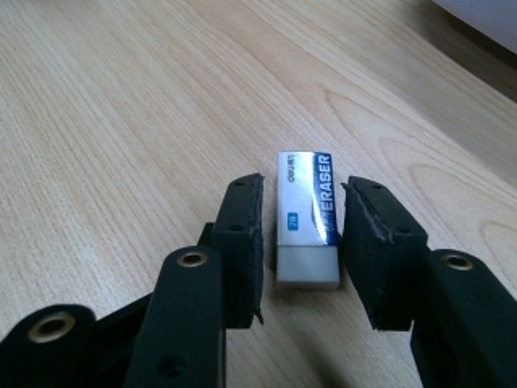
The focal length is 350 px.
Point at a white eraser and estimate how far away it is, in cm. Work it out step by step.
Location: (306, 217)
Opposite edges: (307, 152), (307, 286)
Apparent span = 286 − 152 = 134 px
Physical span ≈ 3.8 cm
Distance = focal length × physical span ÷ apparent span = 350 × 3.8 ÷ 134 = 9.9 cm
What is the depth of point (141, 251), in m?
0.110
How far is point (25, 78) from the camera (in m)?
0.149
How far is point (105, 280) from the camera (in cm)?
10.6
